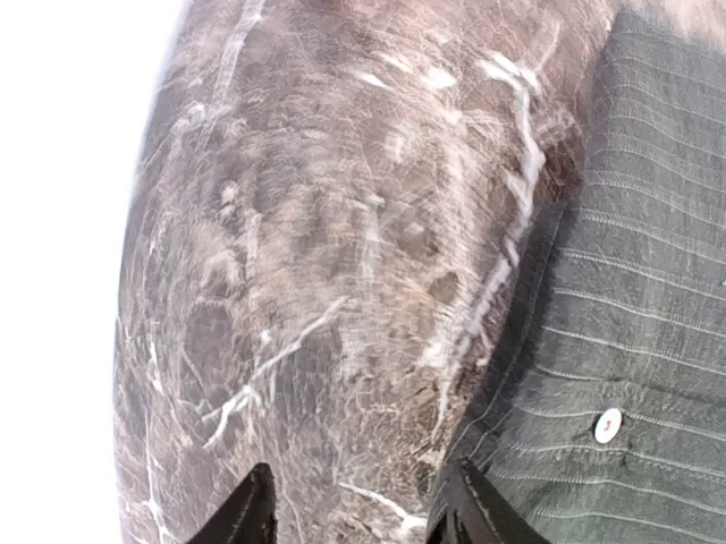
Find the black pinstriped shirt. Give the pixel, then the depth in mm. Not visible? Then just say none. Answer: (635,283), 94 mm
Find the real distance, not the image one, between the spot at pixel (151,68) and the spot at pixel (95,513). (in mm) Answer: 545 mm.
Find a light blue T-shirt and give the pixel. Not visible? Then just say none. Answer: none
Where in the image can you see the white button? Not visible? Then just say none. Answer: (607,425)
